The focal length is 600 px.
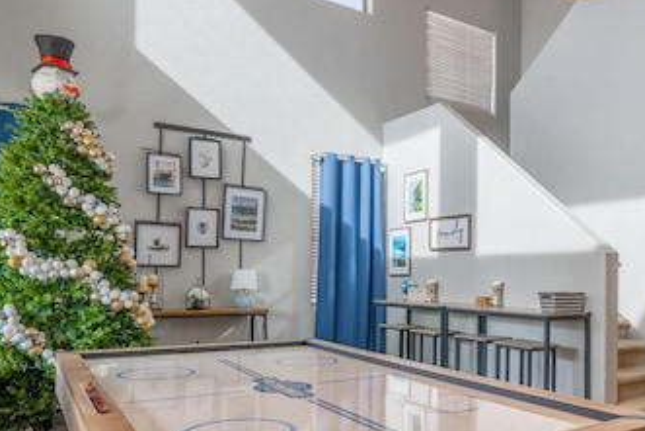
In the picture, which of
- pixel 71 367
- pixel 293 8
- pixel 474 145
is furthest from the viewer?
pixel 293 8

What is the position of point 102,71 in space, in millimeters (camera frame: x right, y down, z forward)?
(-1675, -1107, 5187)

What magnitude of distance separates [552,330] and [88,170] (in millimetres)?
3315

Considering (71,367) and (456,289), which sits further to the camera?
(456,289)

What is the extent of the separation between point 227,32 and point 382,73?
65.2 inches

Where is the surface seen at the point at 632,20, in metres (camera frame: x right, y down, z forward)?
(2.88, -1.81, 5.37)

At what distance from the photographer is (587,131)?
225 inches

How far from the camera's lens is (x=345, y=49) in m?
6.27

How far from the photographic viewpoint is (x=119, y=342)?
13.1ft

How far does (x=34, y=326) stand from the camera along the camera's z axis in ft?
12.9

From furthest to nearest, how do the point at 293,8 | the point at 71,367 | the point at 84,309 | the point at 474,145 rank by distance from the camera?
the point at 293,8 > the point at 474,145 > the point at 84,309 > the point at 71,367

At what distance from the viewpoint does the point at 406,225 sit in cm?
591

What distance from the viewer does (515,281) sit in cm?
456

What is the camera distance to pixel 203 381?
2079 mm

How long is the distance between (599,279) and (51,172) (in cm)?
358

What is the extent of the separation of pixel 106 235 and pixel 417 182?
282 cm

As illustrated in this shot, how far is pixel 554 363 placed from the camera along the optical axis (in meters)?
4.10

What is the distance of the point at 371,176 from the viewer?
20.0ft

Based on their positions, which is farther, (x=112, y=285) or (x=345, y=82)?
(x=345, y=82)

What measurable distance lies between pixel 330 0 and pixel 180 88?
1.86 metres

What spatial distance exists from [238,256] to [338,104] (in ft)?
6.01

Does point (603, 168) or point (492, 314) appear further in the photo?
point (603, 168)

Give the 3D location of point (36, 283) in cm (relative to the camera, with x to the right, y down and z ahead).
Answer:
(-170, 43, 394)
